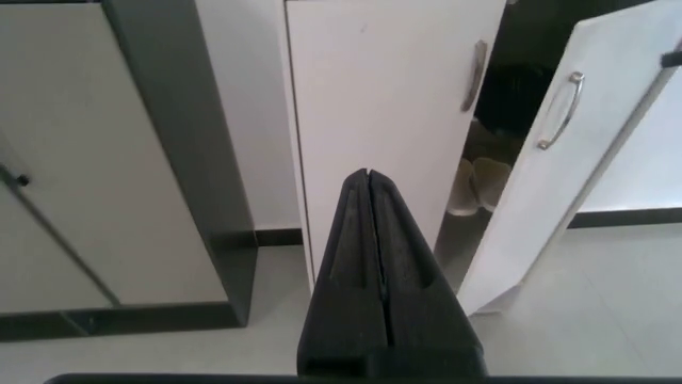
How far away does point (403,171) sit from the point where this was shot?
About 541 mm.

Determine the distance from point (482,293) to point (646,50).
About 470 mm.

Would you say point (27,169) is behind point (663,170), depth-wise, from the camera's view? Return a boolean.
False

Please compare point (646,50) and point (655,281) and say which is nearer to the camera.
Point (646,50).

